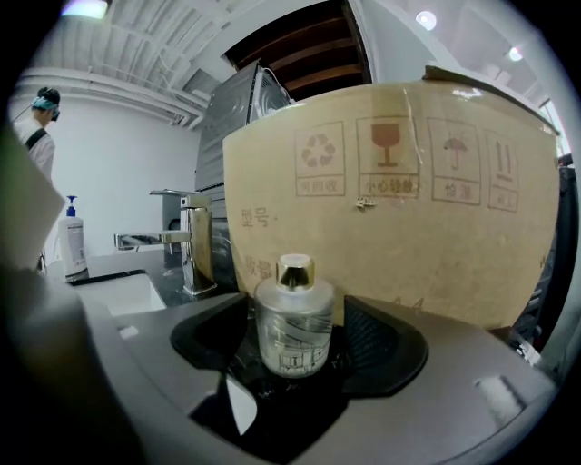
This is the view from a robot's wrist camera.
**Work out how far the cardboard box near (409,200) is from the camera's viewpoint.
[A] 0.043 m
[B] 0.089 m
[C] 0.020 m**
B

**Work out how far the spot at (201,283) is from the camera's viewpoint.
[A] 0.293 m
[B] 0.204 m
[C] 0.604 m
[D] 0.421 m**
B

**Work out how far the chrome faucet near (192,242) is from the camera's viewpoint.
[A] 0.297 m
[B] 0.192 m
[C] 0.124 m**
B

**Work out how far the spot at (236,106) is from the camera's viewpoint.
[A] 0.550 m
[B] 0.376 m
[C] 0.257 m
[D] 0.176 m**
A

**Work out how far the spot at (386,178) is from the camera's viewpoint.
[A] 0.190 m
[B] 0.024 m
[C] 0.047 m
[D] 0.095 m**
D

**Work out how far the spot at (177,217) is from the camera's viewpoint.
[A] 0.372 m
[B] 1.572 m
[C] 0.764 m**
B

